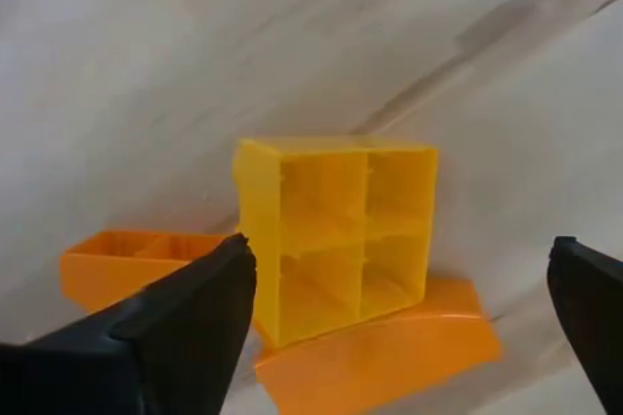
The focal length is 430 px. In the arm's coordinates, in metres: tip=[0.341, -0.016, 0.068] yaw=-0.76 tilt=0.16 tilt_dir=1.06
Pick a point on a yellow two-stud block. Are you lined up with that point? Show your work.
Yellow two-stud block: at (337, 194)
Spot straight below the gripper: (399, 206)
Offset right in the image ≈ -0.021 m
Offset up in the image ≈ 0.008 m
Image right, in the arm's axes = (cos(yaw), sin(yaw)) = (cos(-0.76), sin(-0.76)) = (0.725, -0.689)
Image up, in the arm's axes = (-sin(yaw), cos(yaw)) = (0.689, 0.725)
Move = offset right × image right + offset up × image up = -0.021 × (0.725, -0.689) + 0.008 × (0.689, 0.725) = (-0.010, 0.020) m
Goal = tip + move = (0.341, -0.016) + (-0.010, 0.020) = (0.331, 0.004) m
Distance to move = √((-0.010)² + 0.020²) = 0.022 m
Lined up (within 0.02 m)? 0.022 ≥ 0.02, so no
